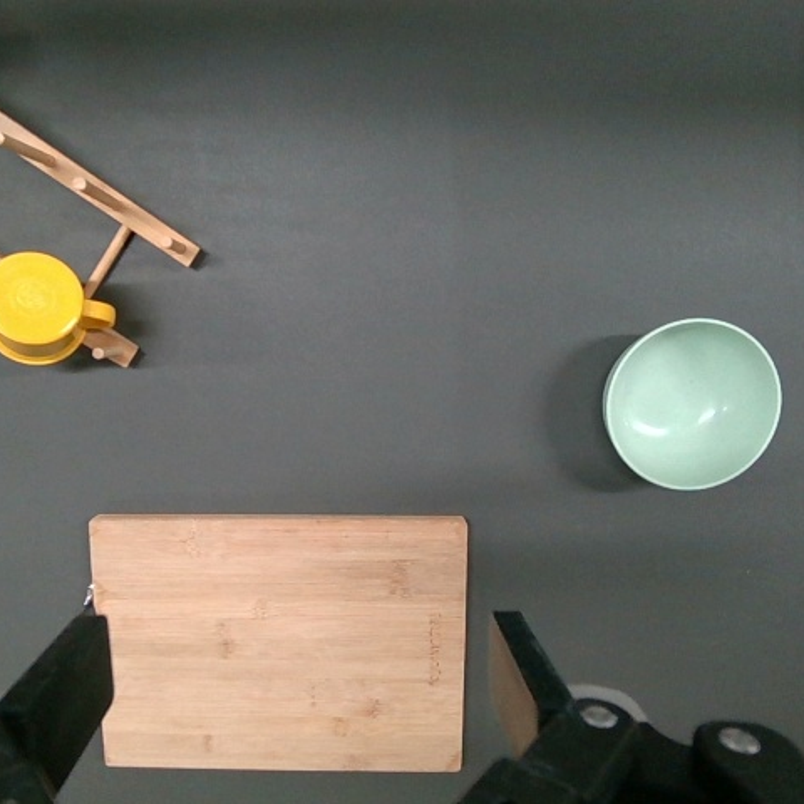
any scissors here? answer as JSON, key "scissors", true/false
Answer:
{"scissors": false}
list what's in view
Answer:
A yellow mug, a wooden peg rack, a pale green bowl, a wooden board and parts of a dark gripper on a grey surface.
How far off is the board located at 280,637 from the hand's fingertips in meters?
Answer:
0.442 m
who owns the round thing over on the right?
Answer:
Can't tell who owns it from a photo.
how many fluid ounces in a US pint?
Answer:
16 fl oz
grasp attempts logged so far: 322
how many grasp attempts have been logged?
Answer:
322 attempts
